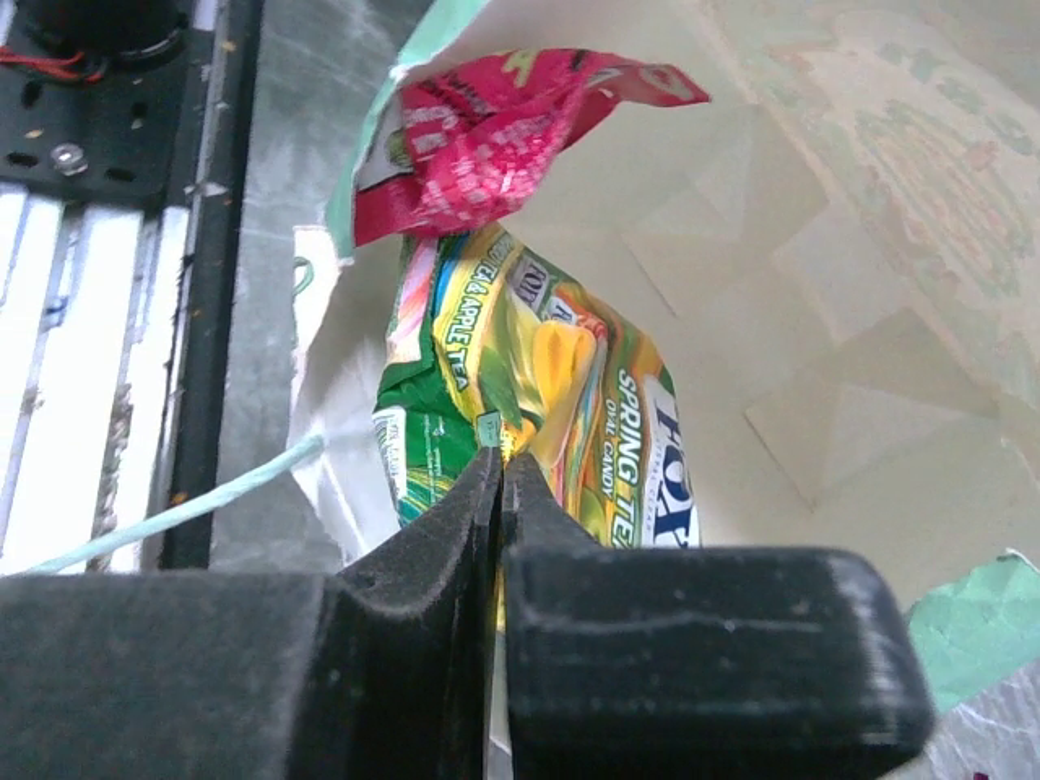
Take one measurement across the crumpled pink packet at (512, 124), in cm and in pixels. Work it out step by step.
Actual size: about 3.3 cm
Edge pixels: (486, 55), (537, 186)
Size in the image = sqrt((537 - 486)^2 + (186 - 55)^2) = 141 px
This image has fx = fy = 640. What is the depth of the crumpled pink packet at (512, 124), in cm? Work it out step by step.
Depth = focal length * actual size / size in the image = 640 * 3.3 / 141 = 15.0 cm
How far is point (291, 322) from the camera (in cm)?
29.2
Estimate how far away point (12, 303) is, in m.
0.25
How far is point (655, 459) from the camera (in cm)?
21.1
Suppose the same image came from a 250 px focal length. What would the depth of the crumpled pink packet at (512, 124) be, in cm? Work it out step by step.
Depth = focal length * actual size / size in the image = 250 * 3.3 / 141 = 5.9 cm
